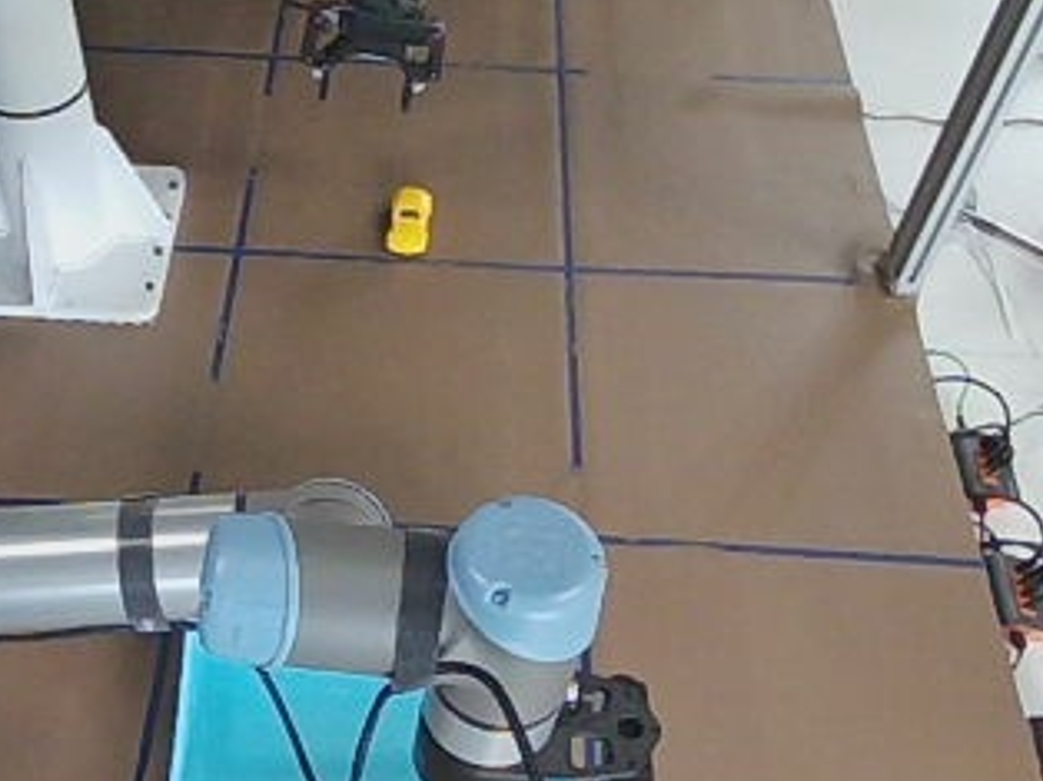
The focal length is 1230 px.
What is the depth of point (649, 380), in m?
1.365
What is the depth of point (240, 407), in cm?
133.9
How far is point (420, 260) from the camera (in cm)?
146.8
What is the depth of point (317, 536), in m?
0.592
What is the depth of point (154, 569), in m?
0.711
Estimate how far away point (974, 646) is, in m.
1.165
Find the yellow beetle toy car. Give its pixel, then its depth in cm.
(410, 224), 147.0 cm
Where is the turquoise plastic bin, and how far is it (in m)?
(277, 776), 1.073 m
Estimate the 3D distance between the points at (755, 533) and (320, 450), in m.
0.455
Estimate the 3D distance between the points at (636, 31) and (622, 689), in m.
1.361
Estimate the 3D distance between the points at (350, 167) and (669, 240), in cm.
41.3
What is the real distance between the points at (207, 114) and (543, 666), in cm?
126.1
